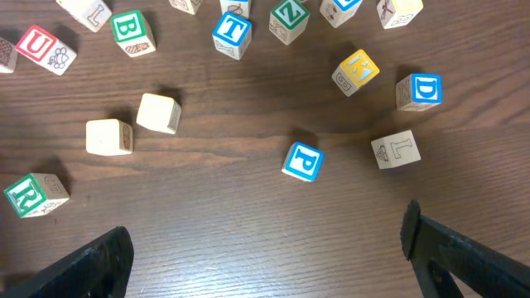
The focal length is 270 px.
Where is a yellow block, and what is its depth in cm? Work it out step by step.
Position in the image: (359, 67)
Opposite edges: (350, 56), (369, 79)
Size in pixels = sqrt((369 - 350)^2 + (79 - 56)^2) = 30 px
Real size: about 3.0 cm
Depth = focal length * real size / size in pixels = 270 * 3.0 / 30 = 27.0 cm
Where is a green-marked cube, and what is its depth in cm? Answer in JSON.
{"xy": [131, 29], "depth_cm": 26.2}
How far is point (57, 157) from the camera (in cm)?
27.2
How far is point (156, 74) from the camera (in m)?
0.288
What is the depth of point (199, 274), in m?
0.262
